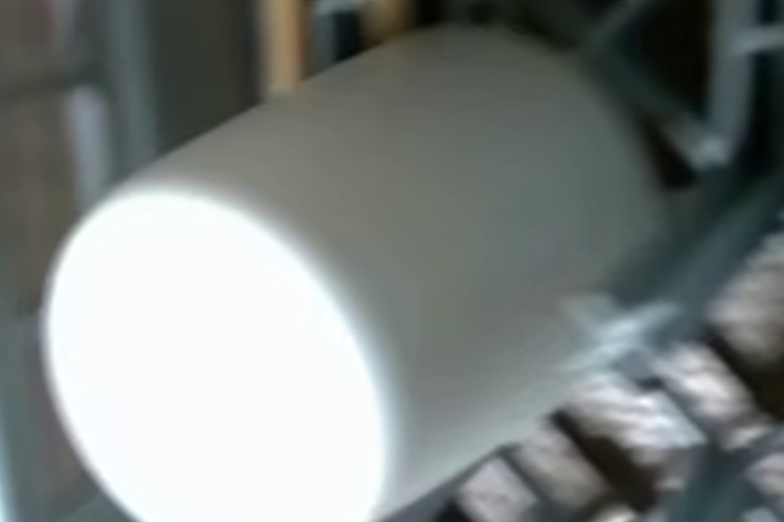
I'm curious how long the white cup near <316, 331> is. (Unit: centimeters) 10.3 cm.
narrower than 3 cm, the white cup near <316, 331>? Nope.
